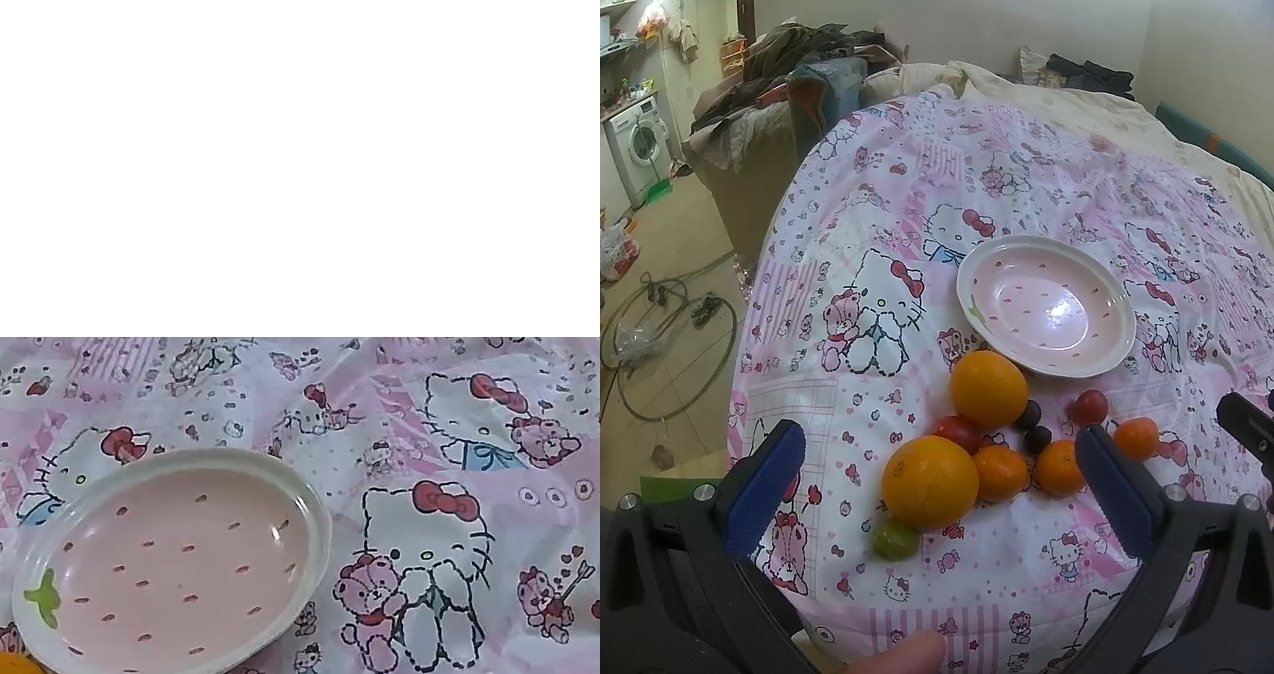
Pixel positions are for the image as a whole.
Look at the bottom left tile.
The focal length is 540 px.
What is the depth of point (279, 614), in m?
0.290
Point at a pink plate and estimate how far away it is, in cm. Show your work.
Position in the image: (169, 572)
Opposite edges: (24, 644), (319, 498)
Size in the image = √((319 − 24)² + (644 − 498)²) = 329 px
Real size ≈ 19.5 cm
Depth = focal length × real size / size in the image = 540 × 19.5 / 329 = 32.0 cm
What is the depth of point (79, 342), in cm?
55.5
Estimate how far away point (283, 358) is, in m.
0.498
